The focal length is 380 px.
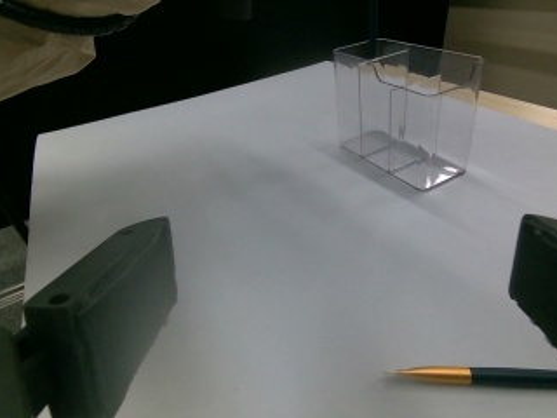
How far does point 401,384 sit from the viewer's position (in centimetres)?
18.4

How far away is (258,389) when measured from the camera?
0.196 m

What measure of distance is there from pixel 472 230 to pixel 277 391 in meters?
0.178

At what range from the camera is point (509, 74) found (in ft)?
4.514

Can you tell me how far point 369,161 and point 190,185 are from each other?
0.180m

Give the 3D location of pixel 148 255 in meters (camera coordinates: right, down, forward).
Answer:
(-0.026, 0.009, 0.078)

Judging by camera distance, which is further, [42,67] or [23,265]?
[23,265]

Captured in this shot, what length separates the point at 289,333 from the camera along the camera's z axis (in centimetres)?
22.1

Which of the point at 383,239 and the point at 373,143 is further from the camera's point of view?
the point at 373,143

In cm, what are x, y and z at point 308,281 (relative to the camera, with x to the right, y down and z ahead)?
(2.1, 4.8, 25.2)

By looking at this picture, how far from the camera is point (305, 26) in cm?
110.0

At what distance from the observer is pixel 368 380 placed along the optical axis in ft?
0.619

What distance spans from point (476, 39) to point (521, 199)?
4.791 ft

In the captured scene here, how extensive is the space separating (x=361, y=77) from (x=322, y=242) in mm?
154

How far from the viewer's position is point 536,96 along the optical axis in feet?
4.321

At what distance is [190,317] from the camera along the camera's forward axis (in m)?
0.243

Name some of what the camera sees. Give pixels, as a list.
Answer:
- clear holder (408, 110)

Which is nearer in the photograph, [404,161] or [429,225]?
[429,225]
